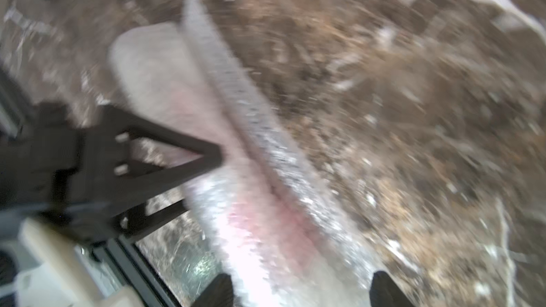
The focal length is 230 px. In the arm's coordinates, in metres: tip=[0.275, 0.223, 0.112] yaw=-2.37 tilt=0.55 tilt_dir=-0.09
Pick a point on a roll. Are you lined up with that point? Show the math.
Roll: pixel (258, 199)
Spot straight below the gripper: (350, 212)
Offset right in the image ≈ -0.065 m
Offset up in the image ≈ 0.012 m
Image right, in the arm's axes = (cos(yaw), sin(yaw)) = (cos(-2.37), sin(-2.37)) = (-0.717, -0.697)
Image up, in the arm's axes = (-sin(yaw), cos(yaw)) = (0.697, -0.717)
Move = offset right × image right + offset up × image up = -0.065 × (-0.717, -0.697) + 0.012 × (0.697, -0.717) = (0.055, 0.037) m
New position = tip + move = (0.275, 0.223) + (0.055, 0.037) = (0.330, 0.260) m
Length of the move = √(0.055² + 0.037²) = 0.066 m
Lined up (within 0.02 m)? 0.066 ≥ 0.02, so no
